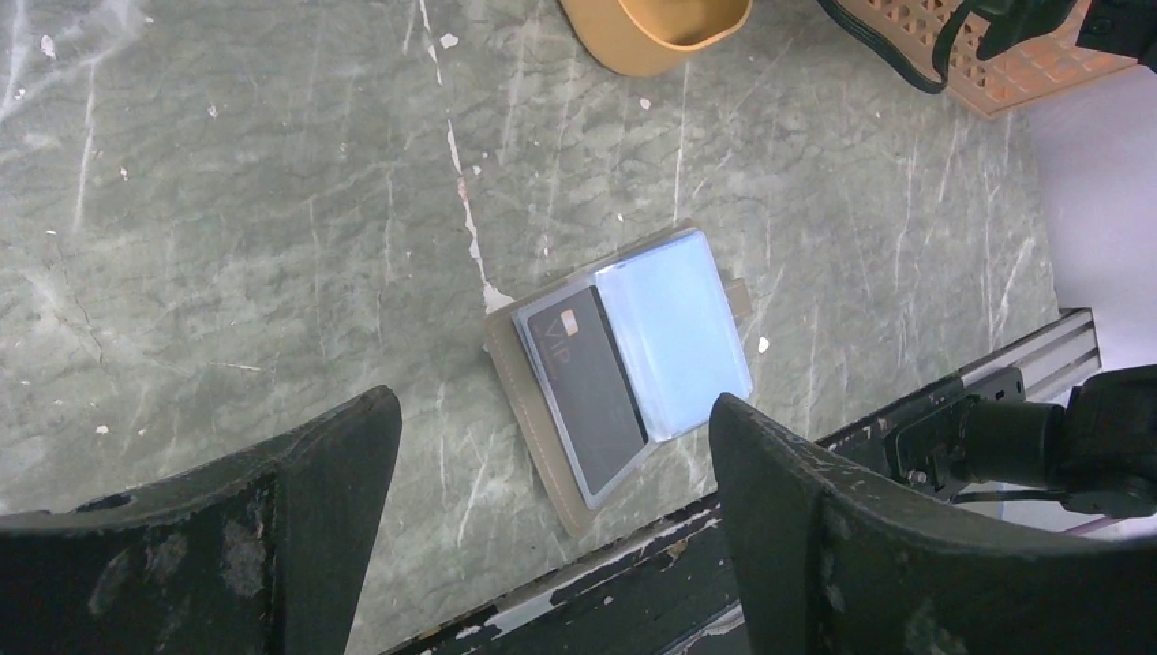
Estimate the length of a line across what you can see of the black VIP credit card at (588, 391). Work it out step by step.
Actual size ≈ 8.1 cm
Endpoints: (557, 303), (617, 473)
Size in pixels = √((617 - 557)² + (473 - 303)²) = 180 px
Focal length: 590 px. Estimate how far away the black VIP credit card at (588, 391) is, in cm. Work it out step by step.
Distance = focal length · actual size / size in pixels = 590 · 8.1 / 180 = 26.6 cm
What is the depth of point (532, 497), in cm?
28.3
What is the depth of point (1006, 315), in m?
0.529
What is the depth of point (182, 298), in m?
0.213
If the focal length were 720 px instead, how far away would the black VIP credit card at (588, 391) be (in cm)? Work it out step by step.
Distance = focal length · actual size / size in pixels = 720 · 8.1 / 180 = 32.4 cm
